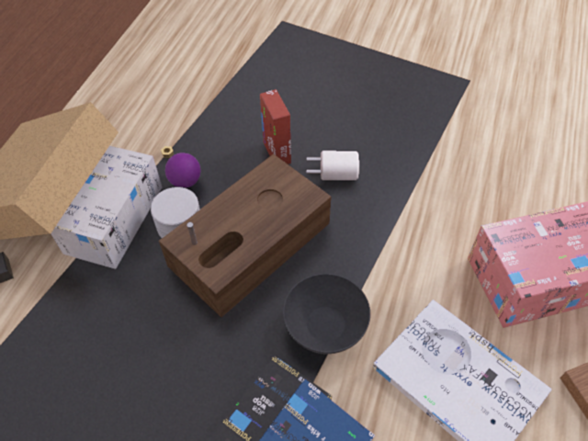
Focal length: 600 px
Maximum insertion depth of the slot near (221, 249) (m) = 0.022
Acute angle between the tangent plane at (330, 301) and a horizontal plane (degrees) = 34
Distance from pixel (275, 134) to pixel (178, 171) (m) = 0.114
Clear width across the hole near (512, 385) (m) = 0.014
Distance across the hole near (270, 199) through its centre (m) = 0.027
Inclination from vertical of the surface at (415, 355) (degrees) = 90
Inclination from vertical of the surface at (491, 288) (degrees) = 0
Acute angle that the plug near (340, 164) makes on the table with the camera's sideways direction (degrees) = 1
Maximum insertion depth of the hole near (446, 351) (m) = 0.007
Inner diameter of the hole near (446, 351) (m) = 0.046
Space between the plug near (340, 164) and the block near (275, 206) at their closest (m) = 0.027
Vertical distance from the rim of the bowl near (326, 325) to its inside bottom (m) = 0.027
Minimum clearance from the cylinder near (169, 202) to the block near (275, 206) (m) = 0.007
